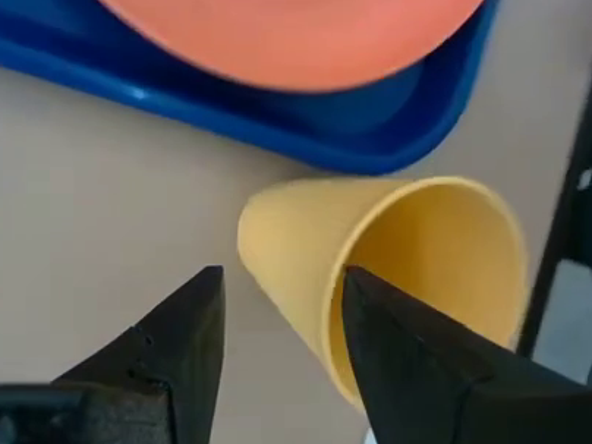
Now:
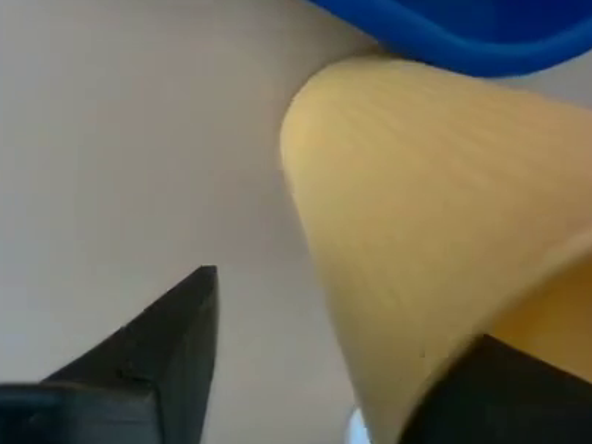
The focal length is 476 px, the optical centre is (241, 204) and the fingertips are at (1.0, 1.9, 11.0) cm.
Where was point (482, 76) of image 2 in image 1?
[375, 173]
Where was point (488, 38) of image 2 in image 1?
[372, 153]
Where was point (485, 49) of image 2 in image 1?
[371, 158]
